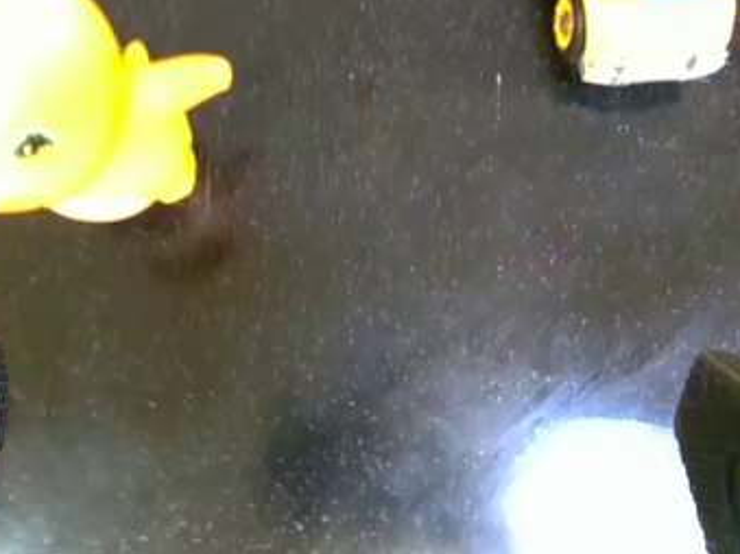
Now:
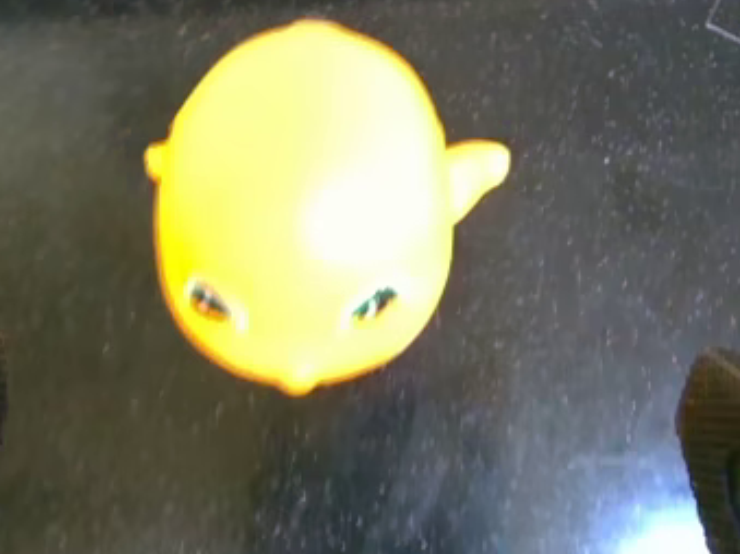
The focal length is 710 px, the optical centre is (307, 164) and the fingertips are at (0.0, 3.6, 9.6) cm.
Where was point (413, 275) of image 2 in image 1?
[62, 127]
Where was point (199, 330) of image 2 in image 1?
out of view
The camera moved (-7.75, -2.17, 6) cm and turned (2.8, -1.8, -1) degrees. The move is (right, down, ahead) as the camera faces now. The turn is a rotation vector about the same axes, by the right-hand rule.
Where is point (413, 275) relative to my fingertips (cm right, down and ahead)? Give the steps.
Same point in image 1: (62, 127)
Lens distortion: small
Without the rotation = (62, 127) rotated by (-2.8, 1.8, 1) degrees = (87, 158)
Disparity in x = 87 - 413 = -326 px
Pixels from centre = 87 - 307 = -220 px
Depth = (focal length * move right - pixels from centre * move ahead) / disparity = (710 * (-7.75) - (-220) * 6) / (-326) = (-5502.5 - (-1320)) / (-326) = -4182.5 / (-326) = 12.8 cm
Right of the camera = (x - centre x) * depth / focal length = (413 - 307) * 12.8 / 710 = 1.9 cm
Down from the camera = (y - centre y) * depth / focal length = (275 - 164) * 12.8 / 710 = 2.0 cm
From the fingertips = (right, down, depth) - fingertips = (1.9, 2.0, 12.8) - (0.0, 3.6, 9.6) = (1.9, -1.6, 3.2) cm
Between the fingers? no
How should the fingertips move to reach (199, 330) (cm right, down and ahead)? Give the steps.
Same point in image 1: out of view, so can't triangulate
Depth ~ 13.1 cm
Right of the camera = (x - centre x) * depth / focal length = (199 - 307) * 13.1 / 710 = -2.0 cm
Down from the camera = (y - centre y) * depth / focal length = (330 - 164) * 13.1 / 710 = 3.1 cm
From the fingertips = (right, down, depth) - fingertips = (-2.0, 3.1, 13.1) - (0.0, 3.6, 9.6) = (-2.0, -0.5, 3.5) cm
Between the fingers? no
